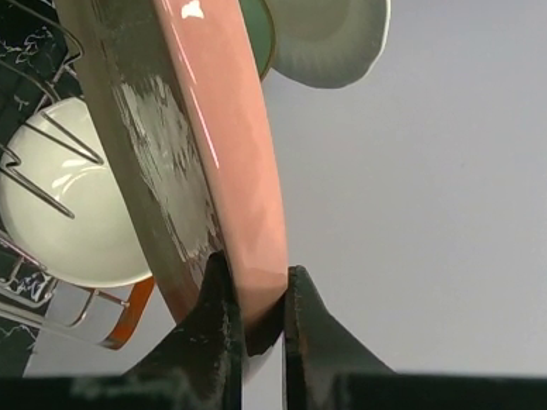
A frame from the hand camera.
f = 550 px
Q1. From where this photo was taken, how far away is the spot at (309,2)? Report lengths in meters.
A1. About 0.300 m

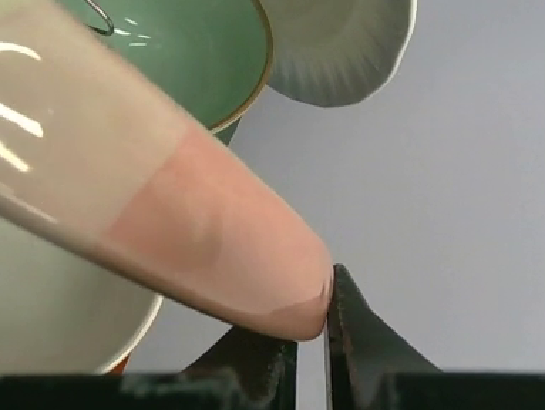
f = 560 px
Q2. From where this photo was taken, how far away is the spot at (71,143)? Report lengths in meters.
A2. About 0.069 m

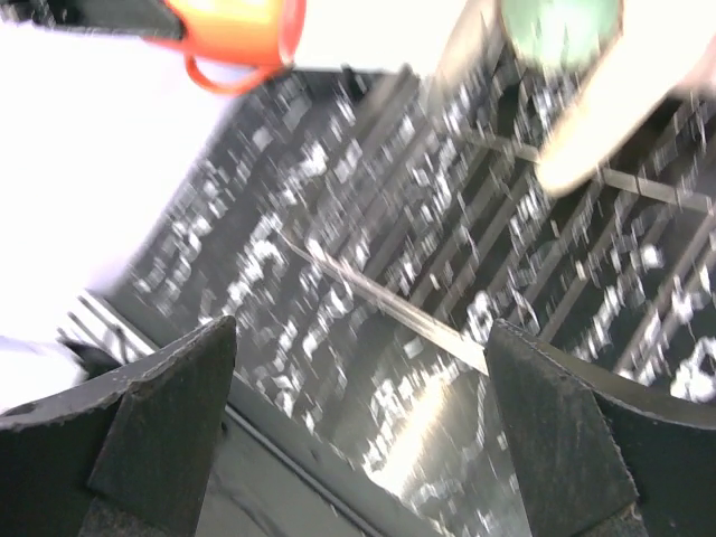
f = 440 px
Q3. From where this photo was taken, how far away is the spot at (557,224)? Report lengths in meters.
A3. About 0.417 m

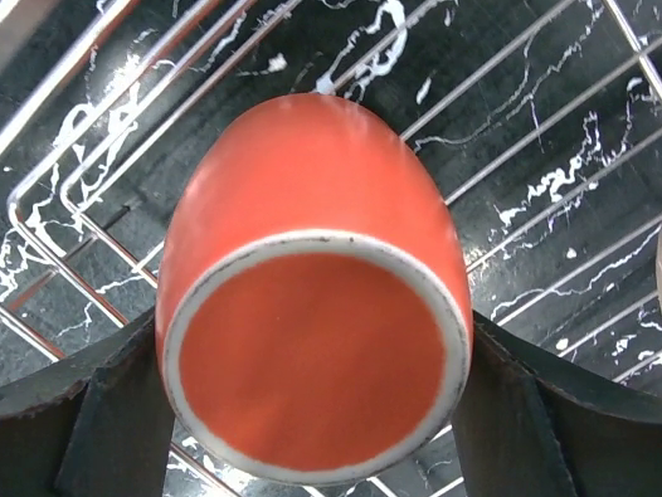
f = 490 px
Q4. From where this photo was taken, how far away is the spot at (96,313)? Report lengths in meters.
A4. About 0.231 m

